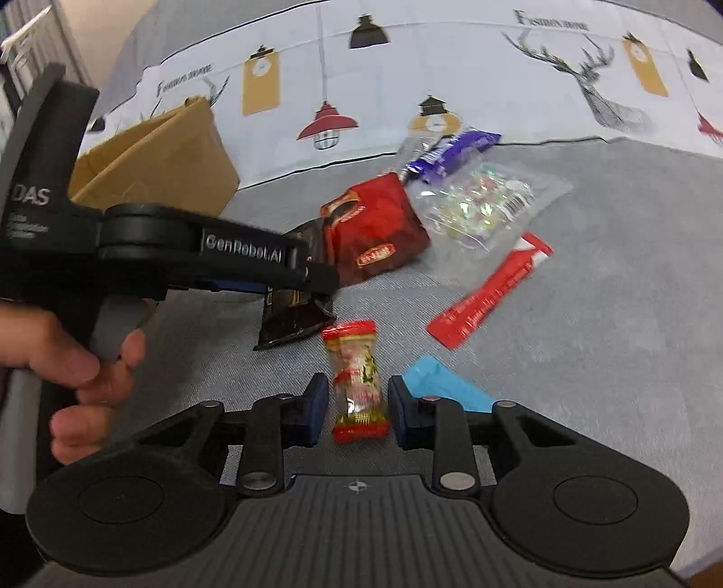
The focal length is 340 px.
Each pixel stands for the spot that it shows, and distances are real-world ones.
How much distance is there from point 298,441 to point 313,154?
0.370 meters

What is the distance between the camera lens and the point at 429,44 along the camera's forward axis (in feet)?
1.160

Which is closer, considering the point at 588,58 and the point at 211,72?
the point at 588,58

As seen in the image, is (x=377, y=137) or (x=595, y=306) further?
(x=377, y=137)

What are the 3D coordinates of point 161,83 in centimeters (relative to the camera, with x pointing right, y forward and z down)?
(-36.2, 43.3, -40.3)

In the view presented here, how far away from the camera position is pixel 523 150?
0.300 m

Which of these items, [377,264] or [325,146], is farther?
[325,146]

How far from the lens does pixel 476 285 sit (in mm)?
200

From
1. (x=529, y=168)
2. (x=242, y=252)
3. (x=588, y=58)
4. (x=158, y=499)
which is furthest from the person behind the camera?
(x=588, y=58)

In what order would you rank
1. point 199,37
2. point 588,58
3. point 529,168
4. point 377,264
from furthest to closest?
point 199,37 > point 588,58 > point 529,168 > point 377,264

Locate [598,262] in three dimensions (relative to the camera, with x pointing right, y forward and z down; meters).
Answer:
(0.161, 0.186, -0.030)

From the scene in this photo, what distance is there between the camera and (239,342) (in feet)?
0.707

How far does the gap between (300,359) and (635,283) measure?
8.75 inches

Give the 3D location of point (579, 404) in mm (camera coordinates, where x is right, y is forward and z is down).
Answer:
(107, 135, 48)

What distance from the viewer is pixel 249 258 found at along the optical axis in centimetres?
14.0

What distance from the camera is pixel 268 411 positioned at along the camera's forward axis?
0.086 meters

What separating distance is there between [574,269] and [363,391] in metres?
0.159

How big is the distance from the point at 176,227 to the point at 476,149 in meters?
0.294

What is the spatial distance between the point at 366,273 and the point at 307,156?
0.234 metres

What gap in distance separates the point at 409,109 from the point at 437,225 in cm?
21.5

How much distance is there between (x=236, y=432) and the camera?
0.082 meters

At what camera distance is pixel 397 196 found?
0.259 metres

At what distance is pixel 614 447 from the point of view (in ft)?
0.378
